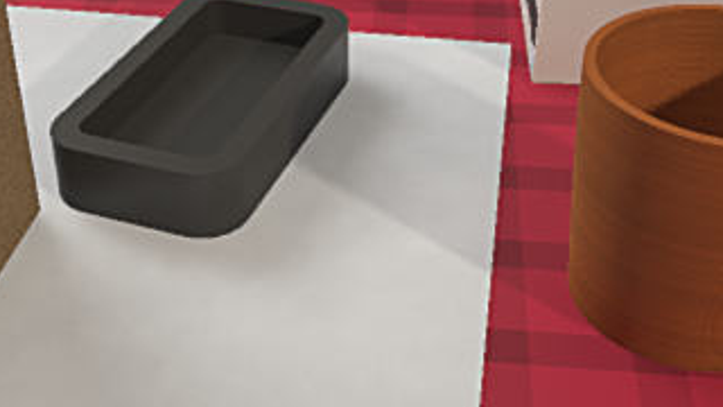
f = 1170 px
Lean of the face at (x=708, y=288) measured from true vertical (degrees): 4°
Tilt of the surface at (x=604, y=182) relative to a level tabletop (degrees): 87°
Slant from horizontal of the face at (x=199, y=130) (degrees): 0°
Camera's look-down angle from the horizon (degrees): 36°
